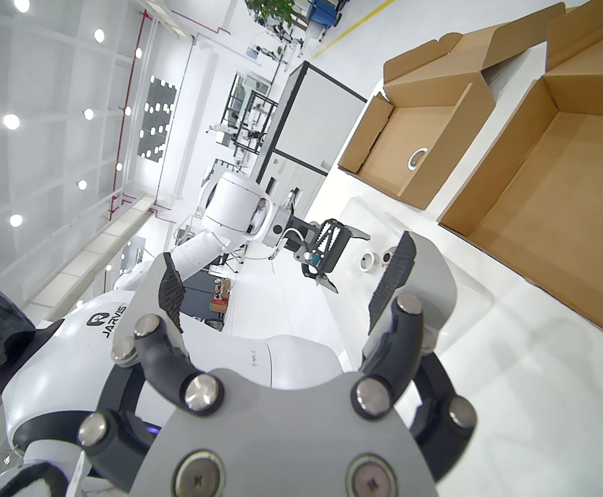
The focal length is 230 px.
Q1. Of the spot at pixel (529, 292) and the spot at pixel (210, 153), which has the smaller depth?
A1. the spot at pixel (529, 292)

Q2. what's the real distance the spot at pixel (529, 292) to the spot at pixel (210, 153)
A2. 6.46 m

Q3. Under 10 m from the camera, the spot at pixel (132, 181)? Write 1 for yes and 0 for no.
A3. 1

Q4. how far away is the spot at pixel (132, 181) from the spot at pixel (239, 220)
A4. 7.07 m

